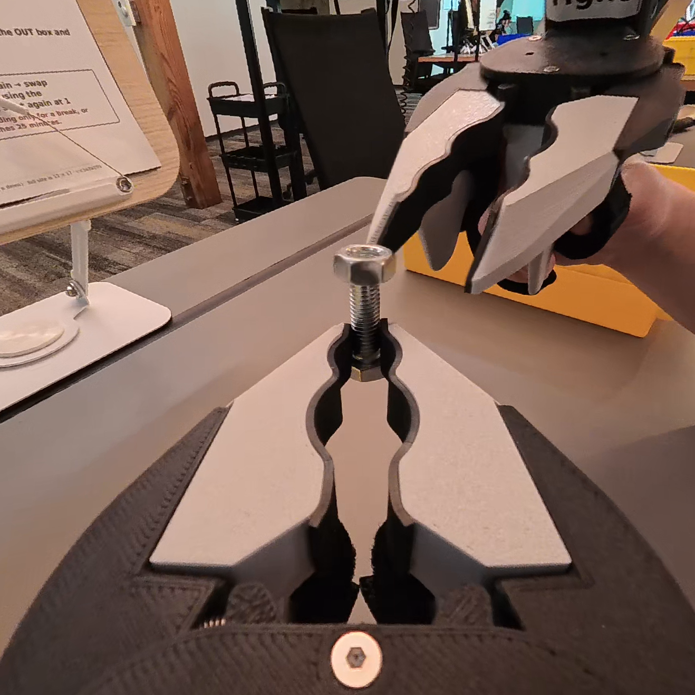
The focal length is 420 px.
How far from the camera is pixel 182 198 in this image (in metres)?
3.323

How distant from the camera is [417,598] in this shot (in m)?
0.211

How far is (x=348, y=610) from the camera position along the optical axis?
21.0 centimetres

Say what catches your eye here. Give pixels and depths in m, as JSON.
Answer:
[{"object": "table", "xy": [247, 351], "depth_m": 0.404}]

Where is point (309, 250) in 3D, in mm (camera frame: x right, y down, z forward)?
(-49, -130, 589)

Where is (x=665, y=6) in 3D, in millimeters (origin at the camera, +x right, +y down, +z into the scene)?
(627, -668, 830)

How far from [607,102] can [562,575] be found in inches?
6.50

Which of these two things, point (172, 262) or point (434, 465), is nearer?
point (434, 465)

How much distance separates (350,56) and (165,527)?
1.236 m

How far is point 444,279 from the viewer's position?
19.33 inches

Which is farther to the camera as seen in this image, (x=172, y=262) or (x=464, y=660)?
(x=172, y=262)

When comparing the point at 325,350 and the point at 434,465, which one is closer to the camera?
the point at 434,465

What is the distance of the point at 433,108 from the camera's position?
18.0cm

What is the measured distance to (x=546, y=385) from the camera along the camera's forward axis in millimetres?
336

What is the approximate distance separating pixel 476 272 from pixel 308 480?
0.076 meters

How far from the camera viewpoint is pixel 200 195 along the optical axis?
303.0 cm

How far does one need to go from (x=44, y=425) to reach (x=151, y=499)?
0.332 metres

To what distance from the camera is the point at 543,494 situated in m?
0.072
